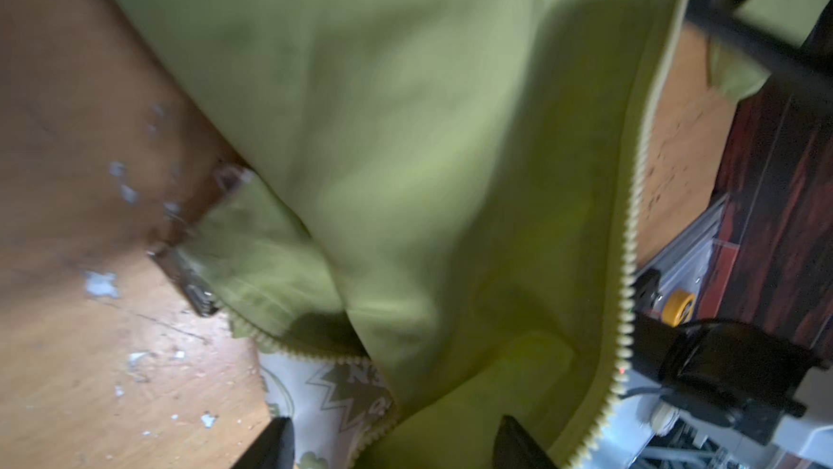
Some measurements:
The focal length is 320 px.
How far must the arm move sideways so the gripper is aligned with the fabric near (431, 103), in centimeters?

right: 1.5

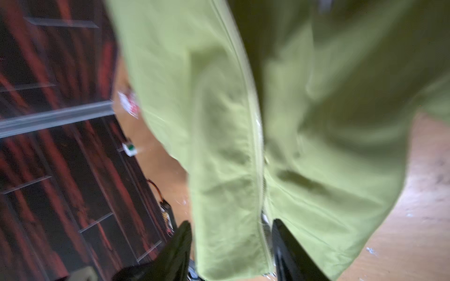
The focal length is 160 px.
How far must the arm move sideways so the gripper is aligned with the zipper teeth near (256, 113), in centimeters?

right: 2.4

